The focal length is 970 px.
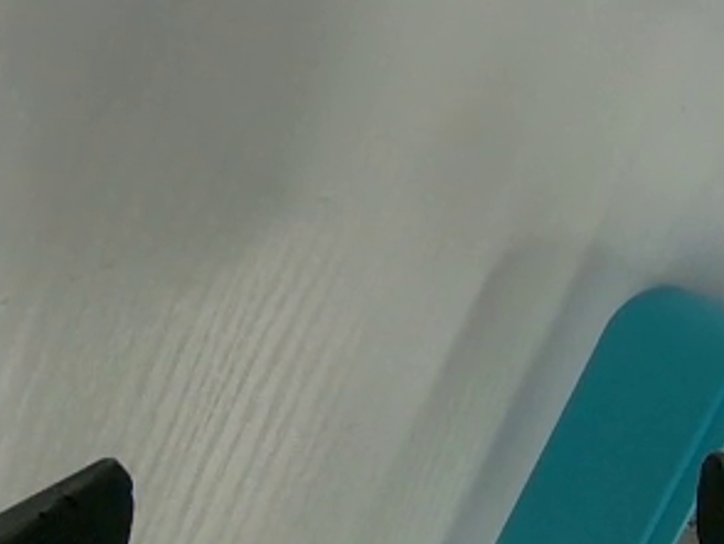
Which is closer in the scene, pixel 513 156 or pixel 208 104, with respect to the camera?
pixel 208 104

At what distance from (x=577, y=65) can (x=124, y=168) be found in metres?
0.12

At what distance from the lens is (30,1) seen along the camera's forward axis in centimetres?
20.7

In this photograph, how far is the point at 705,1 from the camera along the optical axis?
0.26 m

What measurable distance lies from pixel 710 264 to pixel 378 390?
0.359ft

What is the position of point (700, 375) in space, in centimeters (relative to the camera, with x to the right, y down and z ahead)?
(8.6, 2.6, 23.9)

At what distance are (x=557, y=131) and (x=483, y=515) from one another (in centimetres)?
11.1

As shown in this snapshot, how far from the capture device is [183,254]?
0.752ft

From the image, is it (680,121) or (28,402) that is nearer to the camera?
(28,402)

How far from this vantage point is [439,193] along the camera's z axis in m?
0.25

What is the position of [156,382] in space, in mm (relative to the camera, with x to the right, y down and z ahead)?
(-49, 27, 234)

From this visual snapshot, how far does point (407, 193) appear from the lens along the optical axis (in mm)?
246

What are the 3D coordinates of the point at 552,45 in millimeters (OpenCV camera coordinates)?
(49, -58, 250)

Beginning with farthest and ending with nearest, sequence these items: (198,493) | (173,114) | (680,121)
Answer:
(680,121) > (198,493) > (173,114)

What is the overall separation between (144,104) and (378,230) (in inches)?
2.52

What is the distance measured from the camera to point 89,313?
0.738 feet

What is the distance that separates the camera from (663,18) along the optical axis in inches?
10.23

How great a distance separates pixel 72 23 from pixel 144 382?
82 mm

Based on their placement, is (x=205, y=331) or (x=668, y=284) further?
(x=668, y=284)

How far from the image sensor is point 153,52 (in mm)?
217

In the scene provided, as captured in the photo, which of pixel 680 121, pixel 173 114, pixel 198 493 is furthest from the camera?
pixel 680 121

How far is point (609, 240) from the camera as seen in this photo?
10.63 inches

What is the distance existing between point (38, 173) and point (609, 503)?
16.1 centimetres
